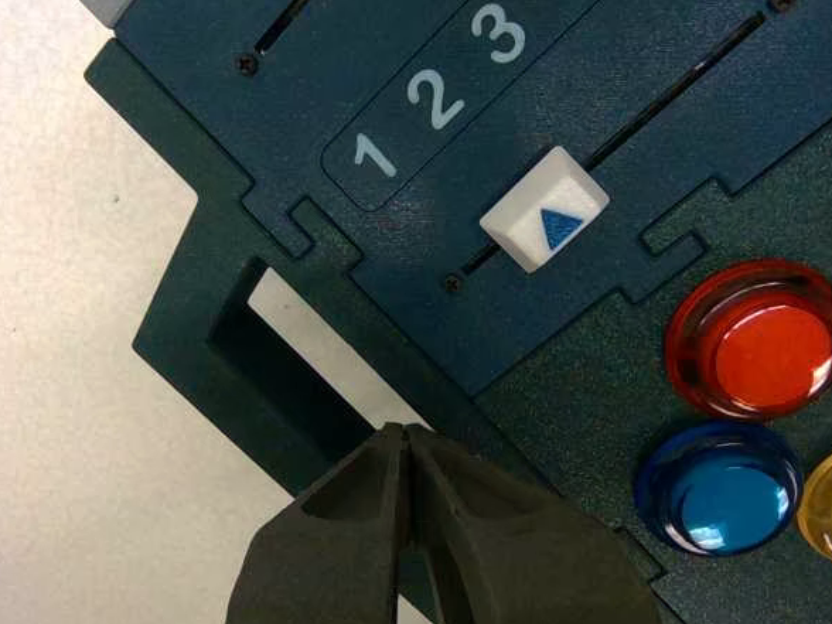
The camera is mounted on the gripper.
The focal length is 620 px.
Does a 0.7 cm opening suffice to grasp the white slider across its width? Yes or no?

No.

Tell me the distance from the viewpoint to the white slider. Report lengths in centimeters. Number only.

9.8

